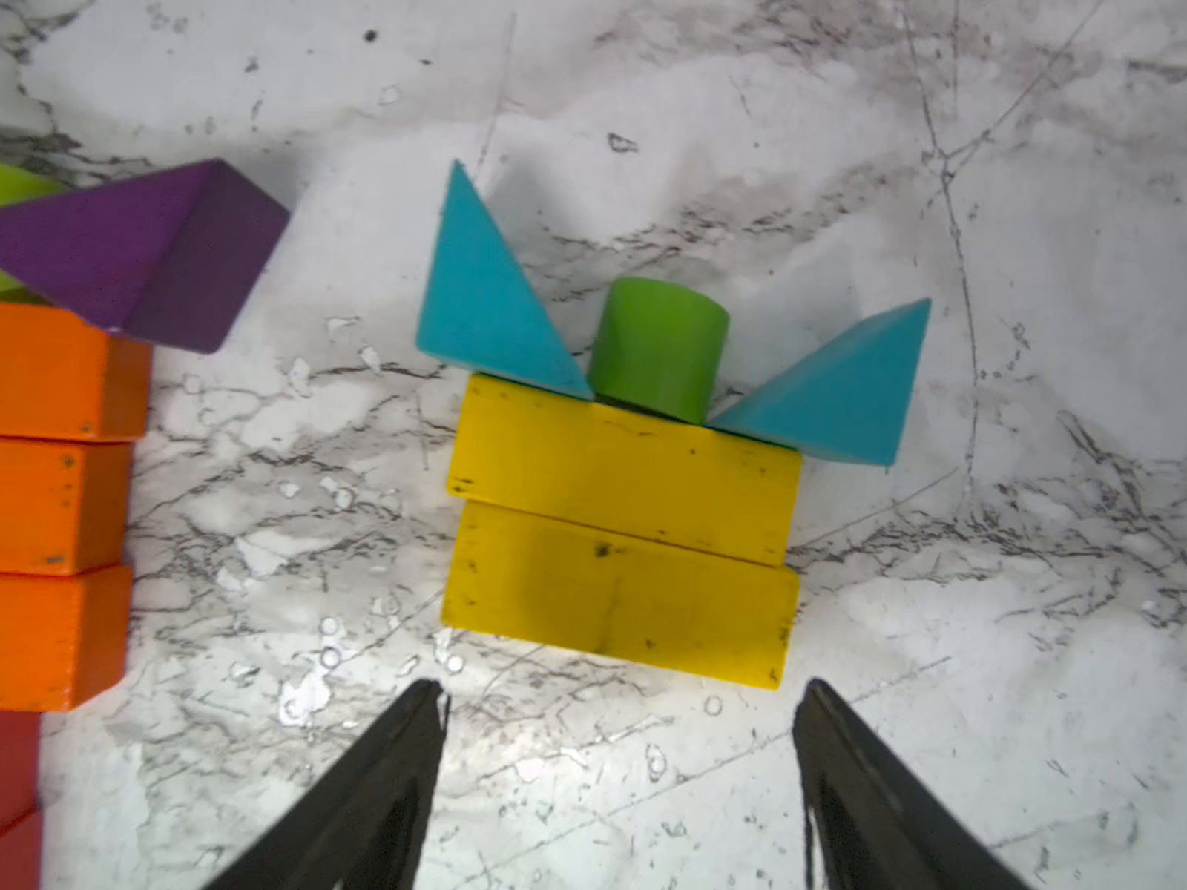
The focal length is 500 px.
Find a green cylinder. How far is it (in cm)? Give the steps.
Pixel: (661, 347)
Opposite edges: (597, 330), (719, 363)
Apparent size = √((719 - 597)² + (363 - 330)²) = 126 px
Real size ≈ 3.4 cm
Depth = focal length · real size / apparent size = 500 · 3.4 / 126 = 13.5 cm
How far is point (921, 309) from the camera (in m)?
0.123
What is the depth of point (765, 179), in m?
0.148
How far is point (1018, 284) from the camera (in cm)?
15.7
